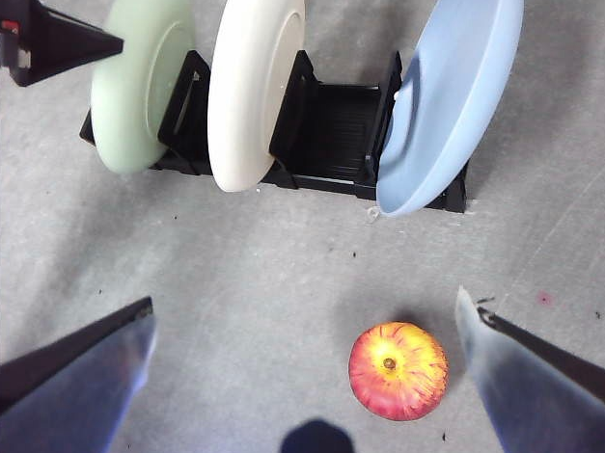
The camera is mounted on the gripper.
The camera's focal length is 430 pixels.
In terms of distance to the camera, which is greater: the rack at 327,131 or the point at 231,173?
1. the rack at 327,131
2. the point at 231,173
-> 1. the rack at 327,131
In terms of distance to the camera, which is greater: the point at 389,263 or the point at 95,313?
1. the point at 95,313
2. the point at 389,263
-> 1. the point at 95,313
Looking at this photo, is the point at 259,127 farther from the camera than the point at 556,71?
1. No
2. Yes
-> 1. No
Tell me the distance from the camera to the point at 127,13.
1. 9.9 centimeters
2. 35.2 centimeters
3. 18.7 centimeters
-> 2. 35.2 centimeters
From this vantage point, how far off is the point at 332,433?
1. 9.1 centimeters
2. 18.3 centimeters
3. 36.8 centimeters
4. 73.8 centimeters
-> 3. 36.8 centimeters
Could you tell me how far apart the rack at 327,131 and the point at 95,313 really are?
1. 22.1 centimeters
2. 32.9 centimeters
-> 2. 32.9 centimeters
